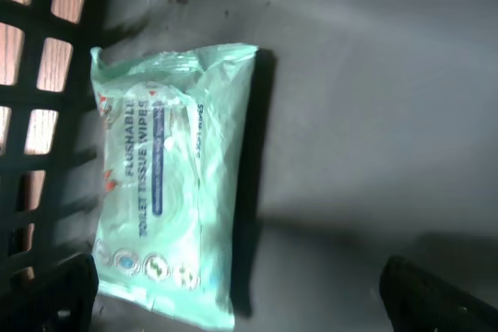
depth to the teal packet = 4.6 inches
sideways and up-down gripper shift to the teal packet = left: 1.0 inches; up: 1.8 inches
